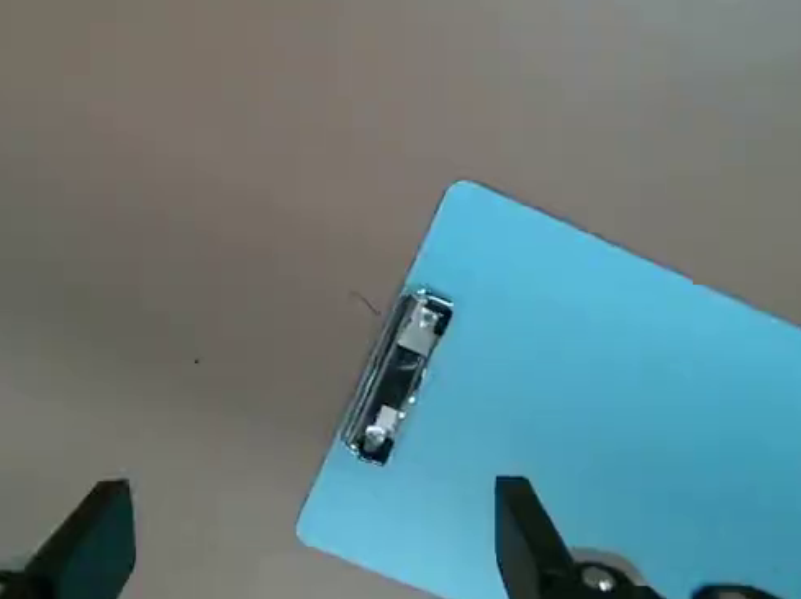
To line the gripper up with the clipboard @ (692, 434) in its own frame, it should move 19.4 cm right and 6.3 cm down.
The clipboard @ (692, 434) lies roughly 27.6 cm from the fingertips.
